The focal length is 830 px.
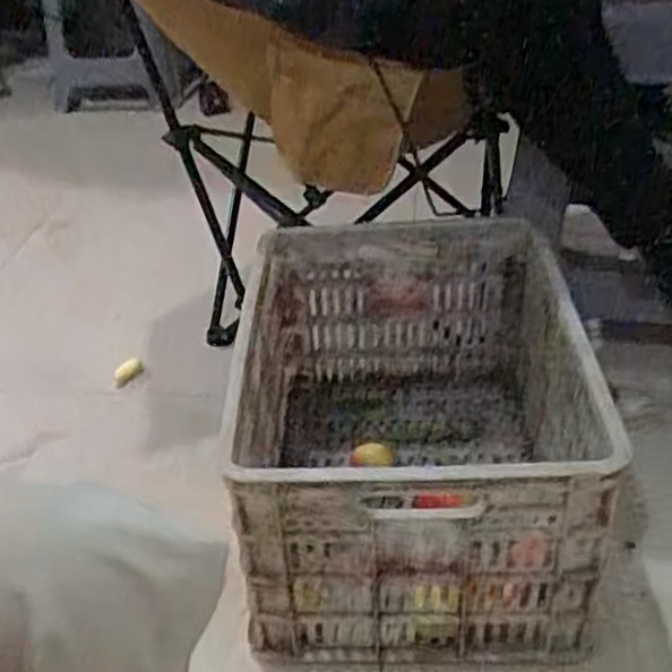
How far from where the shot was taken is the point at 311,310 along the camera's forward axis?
3.717 ft

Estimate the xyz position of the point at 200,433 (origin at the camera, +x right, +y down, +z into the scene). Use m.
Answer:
(-0.184, 0.133, 1.116)

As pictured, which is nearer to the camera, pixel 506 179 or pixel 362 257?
pixel 362 257

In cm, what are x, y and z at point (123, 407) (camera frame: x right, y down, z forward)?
(-31.4, 10.6, 121.1)

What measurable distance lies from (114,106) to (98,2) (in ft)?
0.801

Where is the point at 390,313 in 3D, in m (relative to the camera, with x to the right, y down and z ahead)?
(0.073, -0.029, 1.124)

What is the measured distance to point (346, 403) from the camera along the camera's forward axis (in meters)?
1.146

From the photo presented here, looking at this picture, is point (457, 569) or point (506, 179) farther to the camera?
point (506, 179)

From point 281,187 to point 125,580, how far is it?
1037 millimetres

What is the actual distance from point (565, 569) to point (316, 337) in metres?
0.509

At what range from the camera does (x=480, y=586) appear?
0.761 m

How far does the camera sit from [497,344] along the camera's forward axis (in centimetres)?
112.5

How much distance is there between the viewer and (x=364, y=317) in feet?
3.712

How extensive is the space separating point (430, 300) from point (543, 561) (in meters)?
0.461

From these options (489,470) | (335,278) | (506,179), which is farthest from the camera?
(506,179)

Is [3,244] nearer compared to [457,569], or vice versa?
[457,569]

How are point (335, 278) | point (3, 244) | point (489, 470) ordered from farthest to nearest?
point (3, 244) → point (335, 278) → point (489, 470)

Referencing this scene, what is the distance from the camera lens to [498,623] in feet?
2.586

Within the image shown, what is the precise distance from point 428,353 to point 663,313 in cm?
32.1

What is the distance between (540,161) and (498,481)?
648 mm

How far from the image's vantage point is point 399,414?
116.4 cm

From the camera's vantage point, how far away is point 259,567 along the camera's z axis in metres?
0.757

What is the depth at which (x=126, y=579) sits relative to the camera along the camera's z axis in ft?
1.099
